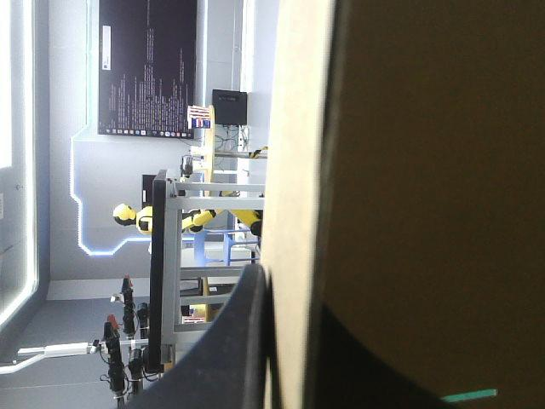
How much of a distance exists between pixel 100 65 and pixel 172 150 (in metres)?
1.598

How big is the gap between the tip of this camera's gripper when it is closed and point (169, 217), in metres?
1.933

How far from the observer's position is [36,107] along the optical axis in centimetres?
613.3

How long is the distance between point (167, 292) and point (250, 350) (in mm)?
2048

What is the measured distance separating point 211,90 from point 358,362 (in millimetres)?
6715

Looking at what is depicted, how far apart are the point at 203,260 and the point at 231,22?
3600 millimetres

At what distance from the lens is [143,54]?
6310mm

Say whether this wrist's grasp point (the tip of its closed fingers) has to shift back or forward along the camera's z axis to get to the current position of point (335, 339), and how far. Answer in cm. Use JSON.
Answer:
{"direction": "back", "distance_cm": 4.2}

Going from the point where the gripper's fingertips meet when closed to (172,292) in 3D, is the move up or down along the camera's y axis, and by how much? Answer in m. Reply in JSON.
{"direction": "down", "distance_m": 0.491}

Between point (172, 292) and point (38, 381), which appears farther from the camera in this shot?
point (38, 381)

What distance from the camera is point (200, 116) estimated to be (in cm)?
519.2

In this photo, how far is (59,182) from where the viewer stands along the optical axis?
6425 mm

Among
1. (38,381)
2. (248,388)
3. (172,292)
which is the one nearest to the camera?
(248,388)

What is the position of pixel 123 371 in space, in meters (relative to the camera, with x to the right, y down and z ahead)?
(-0.770, 0.987, 2.236)

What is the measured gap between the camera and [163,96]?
6445 millimetres

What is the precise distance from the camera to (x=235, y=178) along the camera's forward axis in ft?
19.687

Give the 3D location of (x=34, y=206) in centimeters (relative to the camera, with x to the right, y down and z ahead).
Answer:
(-338.1, 33.3, 612.2)

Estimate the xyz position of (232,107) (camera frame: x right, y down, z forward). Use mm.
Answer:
(-557, -1152, 6397)

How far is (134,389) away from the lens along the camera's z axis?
7.415 feet

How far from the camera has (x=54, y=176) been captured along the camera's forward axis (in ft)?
21.021

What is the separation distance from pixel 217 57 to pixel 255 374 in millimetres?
6786

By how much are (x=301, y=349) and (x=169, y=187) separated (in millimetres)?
2005

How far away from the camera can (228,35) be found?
6.493 metres

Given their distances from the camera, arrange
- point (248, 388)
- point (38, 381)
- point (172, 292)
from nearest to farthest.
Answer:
point (248, 388) < point (172, 292) < point (38, 381)

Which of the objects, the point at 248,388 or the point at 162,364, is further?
the point at 162,364

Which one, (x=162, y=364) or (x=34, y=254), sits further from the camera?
(x=34, y=254)

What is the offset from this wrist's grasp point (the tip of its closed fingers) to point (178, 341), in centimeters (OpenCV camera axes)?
(-43.8, 72.5, 191.0)
